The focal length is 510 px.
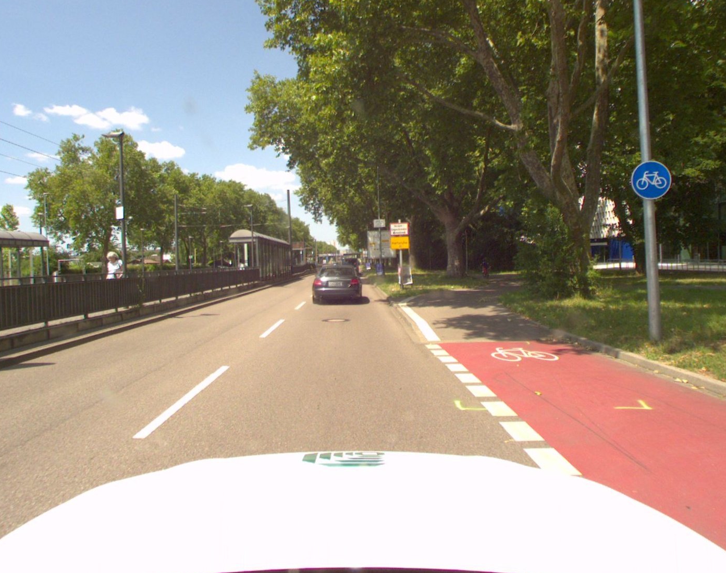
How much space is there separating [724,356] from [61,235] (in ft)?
219

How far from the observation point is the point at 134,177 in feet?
195

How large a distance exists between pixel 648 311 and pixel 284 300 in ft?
43.1

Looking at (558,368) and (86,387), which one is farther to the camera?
(558,368)

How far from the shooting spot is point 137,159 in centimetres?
6518

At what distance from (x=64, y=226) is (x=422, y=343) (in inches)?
2407

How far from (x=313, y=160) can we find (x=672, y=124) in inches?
1090

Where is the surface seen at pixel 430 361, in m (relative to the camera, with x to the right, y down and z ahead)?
(1.00, 1.13, 7.93)

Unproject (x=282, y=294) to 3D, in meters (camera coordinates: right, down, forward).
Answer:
(-3.94, 0.37, 24.08)

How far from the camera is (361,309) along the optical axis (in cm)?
1644

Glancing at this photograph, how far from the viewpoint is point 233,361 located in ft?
25.8

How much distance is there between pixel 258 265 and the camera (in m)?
31.0

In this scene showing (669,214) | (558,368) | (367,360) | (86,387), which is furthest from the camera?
(669,214)

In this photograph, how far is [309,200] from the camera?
224ft

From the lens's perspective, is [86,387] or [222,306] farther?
[222,306]

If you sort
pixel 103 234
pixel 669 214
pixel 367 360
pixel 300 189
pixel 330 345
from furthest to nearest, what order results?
1. pixel 300 189
2. pixel 103 234
3. pixel 669 214
4. pixel 330 345
5. pixel 367 360

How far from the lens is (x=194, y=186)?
77.4 metres

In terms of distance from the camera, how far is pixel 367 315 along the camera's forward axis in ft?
47.4

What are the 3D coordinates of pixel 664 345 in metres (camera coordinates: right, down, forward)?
(4.42, 0.84, 7.78)

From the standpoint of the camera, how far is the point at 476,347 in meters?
9.09

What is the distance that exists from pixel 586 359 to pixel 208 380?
5.50 m

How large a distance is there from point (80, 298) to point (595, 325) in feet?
34.7

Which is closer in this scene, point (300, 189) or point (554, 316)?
point (554, 316)
